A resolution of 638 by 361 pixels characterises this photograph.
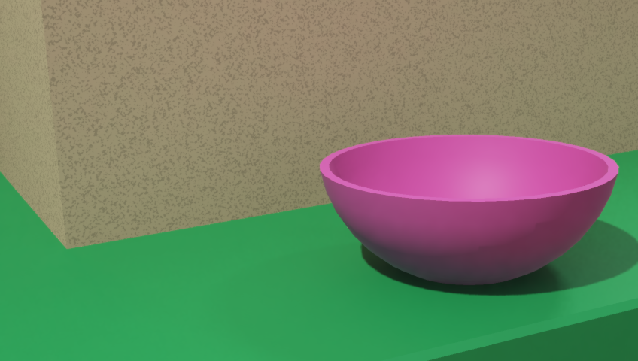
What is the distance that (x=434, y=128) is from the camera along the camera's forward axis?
0.377 m

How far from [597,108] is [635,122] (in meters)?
0.028

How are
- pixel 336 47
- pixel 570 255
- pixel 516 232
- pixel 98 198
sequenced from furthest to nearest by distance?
pixel 336 47, pixel 98 198, pixel 570 255, pixel 516 232

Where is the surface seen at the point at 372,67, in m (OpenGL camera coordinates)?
(0.022, 0.046, -0.356)

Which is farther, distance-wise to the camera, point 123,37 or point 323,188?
point 323,188

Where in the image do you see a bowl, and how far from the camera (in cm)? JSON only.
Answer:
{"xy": [468, 225], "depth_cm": 23.5}

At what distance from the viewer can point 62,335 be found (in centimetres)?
23.7

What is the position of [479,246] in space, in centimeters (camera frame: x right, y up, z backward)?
(4.4, -1.8, -24.0)

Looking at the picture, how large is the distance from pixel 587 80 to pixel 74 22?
24.2 cm

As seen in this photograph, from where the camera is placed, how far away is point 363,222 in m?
0.253

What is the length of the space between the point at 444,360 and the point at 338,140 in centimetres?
14.9

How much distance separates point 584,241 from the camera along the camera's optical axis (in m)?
0.302

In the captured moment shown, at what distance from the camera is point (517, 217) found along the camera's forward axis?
0.234m

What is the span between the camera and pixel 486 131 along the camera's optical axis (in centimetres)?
39.1

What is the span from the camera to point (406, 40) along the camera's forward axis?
362 mm

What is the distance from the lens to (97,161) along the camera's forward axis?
0.309 metres

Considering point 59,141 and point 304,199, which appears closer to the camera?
point 59,141
